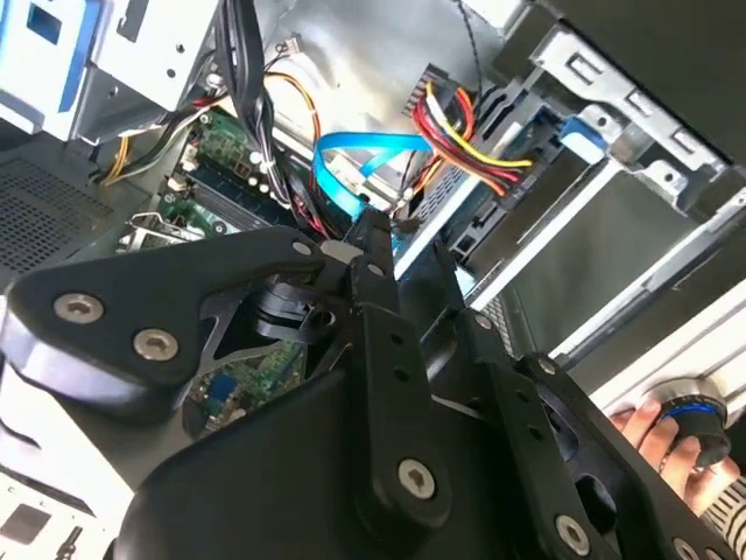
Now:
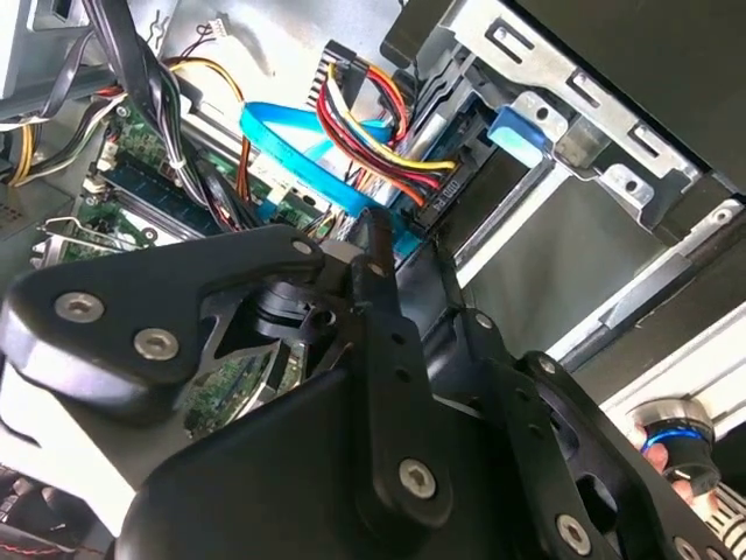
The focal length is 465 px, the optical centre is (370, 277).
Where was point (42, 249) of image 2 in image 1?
[127, 241]
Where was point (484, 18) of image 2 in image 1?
[565, 51]
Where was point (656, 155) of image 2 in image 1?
[691, 153]
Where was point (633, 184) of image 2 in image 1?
[670, 176]
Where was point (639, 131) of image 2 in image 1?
[679, 134]
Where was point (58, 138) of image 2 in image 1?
[145, 143]
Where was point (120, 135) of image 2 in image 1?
[201, 140]
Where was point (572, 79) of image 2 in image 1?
[629, 97]
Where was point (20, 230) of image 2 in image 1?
[114, 223]
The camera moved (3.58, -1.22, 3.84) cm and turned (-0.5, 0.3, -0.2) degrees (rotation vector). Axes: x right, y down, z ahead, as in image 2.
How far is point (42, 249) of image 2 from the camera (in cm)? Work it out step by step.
In image 1: (127, 241)
Lens distortion: small
Without the rotation = (127, 241) rotated by (0.5, -0.3, 0.2) degrees = (124, 236)
Disparity in x = 124 − 42 = 82 px
Pixels from centre = 124 − 370 = -246 px
Depth = (focal length × move right − pixels from centre × move ahead) ÷ disparity = (465 × 3.58 − (-246) × 3.84) ÷ 82 = (1664.7 − (-944.64)) ÷ 82 = 2609.34 ÷ 82 = 31.8 cm
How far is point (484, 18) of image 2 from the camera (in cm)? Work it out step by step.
In image 1: (565, 51)
Lens distortion: small
Without the rotation = (565, 51) rotated by (0.5, -0.3, 0.2) degrees = (564, 47)
Disparity in x = 564 − 484 = 80 px
Pixels from centre = 564 − 370 = 194 px
Depth = (focal length × move right − pixels from centre × move ahead) ÷ disparity = (465 × 3.58 − 194 × 3.84) ÷ 80 = (1664.7 − 744.96) ÷ 80 = 919.74 ÷ 80 = 11.5 cm
